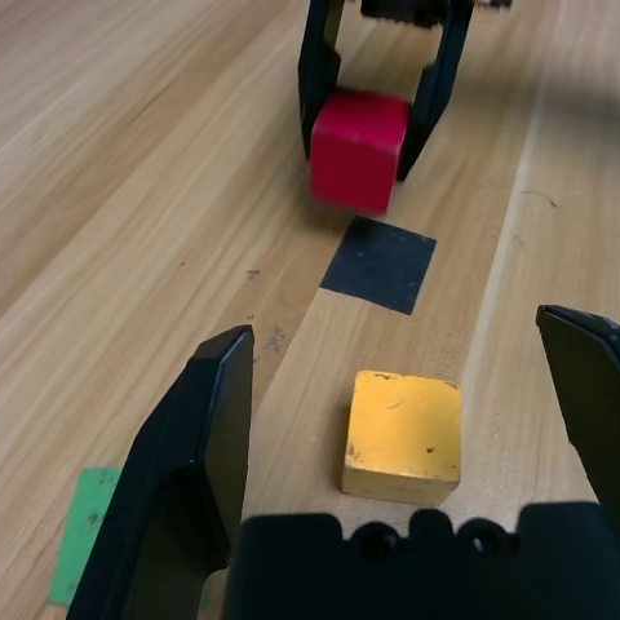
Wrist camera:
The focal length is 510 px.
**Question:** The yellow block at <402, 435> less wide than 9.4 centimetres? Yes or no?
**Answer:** Yes

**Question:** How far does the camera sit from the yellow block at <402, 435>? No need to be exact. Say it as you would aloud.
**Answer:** Eighteen centimetres

